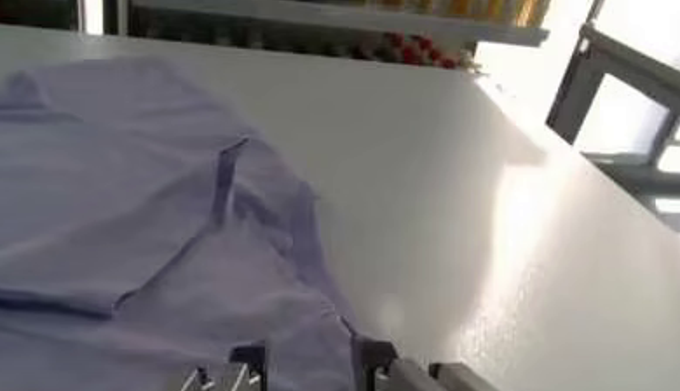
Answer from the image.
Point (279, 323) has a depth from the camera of 27.8 centimetres.
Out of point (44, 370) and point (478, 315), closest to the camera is point (44, 370).
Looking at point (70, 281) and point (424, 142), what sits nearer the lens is point (70, 281).
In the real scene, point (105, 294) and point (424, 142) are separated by 32.2 centimetres, point to point.
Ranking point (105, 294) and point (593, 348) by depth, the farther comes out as point (593, 348).
